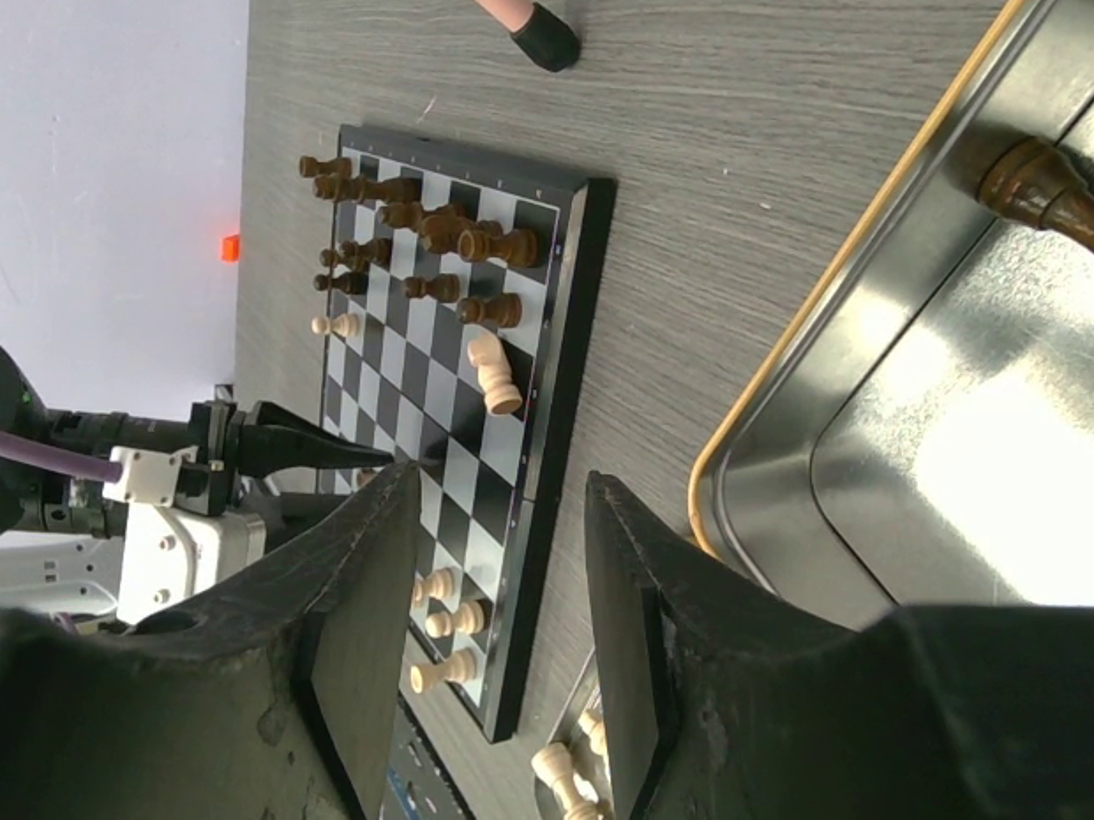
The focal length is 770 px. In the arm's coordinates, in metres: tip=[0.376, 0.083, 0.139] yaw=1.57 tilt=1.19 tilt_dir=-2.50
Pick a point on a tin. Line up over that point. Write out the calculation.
Tin: at (1031, 468)
Spot straight below the gripper: (863, 449)
Gap right in the image ≈ 0.043 m
Gap up in the image ≈ -0.001 m
Image right, in the arm's axes = (cos(yaw), sin(yaw)) = (cos(1.57), sin(1.57)) = (0.001, 1.000)
Image up, in the arm's axes = (-sin(yaw), cos(yaw)) = (-1.000, 0.001)
Move = gap right · image right + gap up · image up = 0.043 · (0.001, 1.000) + (-0.001) · (-1.000, 0.001) = (0.001, 0.043) m
New position = tip + move = (0.376, 0.083) + (0.001, 0.043) = (0.377, 0.126) m
Distance to move = √(0.001² + 0.043²) = 0.043 m
Lined up before the move (within 0.02 m)? 0.043 ≥ 0.02, so no
